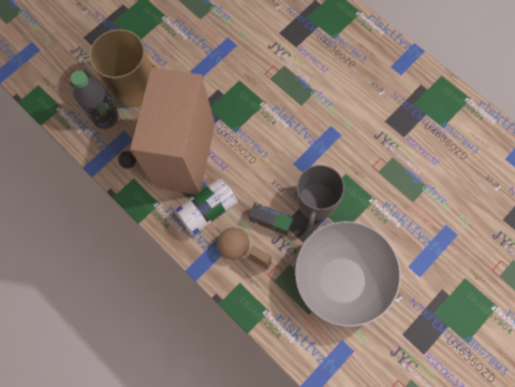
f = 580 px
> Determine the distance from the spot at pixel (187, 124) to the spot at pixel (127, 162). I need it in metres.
0.252 meters
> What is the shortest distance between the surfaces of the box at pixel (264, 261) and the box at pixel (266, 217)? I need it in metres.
0.059 meters
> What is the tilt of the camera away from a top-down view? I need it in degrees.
17°
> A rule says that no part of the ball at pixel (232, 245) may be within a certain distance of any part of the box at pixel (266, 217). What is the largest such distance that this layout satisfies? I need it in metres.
0.030 meters
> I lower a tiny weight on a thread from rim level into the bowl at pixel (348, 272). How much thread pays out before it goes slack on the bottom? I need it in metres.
0.099 meters
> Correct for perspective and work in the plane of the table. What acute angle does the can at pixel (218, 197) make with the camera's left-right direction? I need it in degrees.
37°
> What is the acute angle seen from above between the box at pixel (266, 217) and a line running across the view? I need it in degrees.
23°
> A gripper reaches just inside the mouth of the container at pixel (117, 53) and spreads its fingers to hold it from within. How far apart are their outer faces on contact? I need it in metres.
0.107 meters
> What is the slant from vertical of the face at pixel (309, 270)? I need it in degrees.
38°
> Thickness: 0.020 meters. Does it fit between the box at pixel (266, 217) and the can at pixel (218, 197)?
Yes
